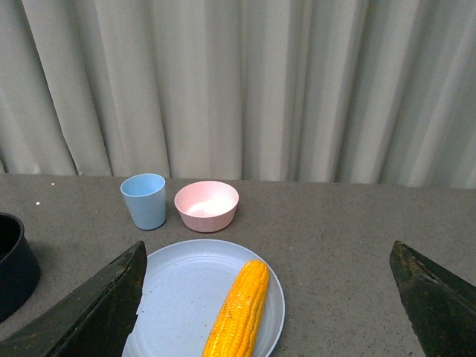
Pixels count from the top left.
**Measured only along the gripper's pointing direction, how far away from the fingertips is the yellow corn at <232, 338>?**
About 4 inches.

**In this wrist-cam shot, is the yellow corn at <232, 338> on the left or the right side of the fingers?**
Left, I think.

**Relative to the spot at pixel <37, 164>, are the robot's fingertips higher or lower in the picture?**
In the picture, the robot's fingertips appear lower than the spot at pixel <37, 164>.

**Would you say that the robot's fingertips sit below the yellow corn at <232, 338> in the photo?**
No.

